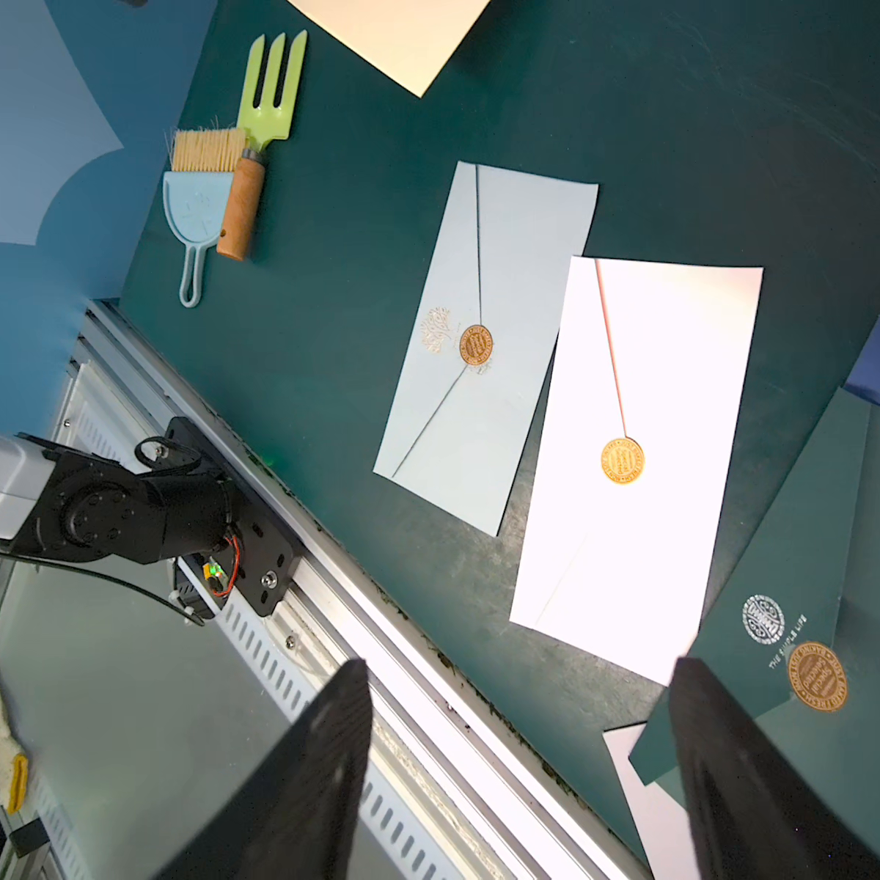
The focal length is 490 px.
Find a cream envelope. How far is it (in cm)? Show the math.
Pixel: (616, 554)
Edge pixels: (540, 447), (724, 478)
Size in pixels = √((724 - 540)² + (478 - 447)²) = 187 px
Physical size ≈ 10.9 cm
Depth = focal length · physical size / size in pixels = 490 · 10.9 / 187 = 28.6 cm
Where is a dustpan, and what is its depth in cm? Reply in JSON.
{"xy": [196, 191], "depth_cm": 47.8}
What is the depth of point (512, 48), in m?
0.339
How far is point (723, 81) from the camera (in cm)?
27.8
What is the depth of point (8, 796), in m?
0.582
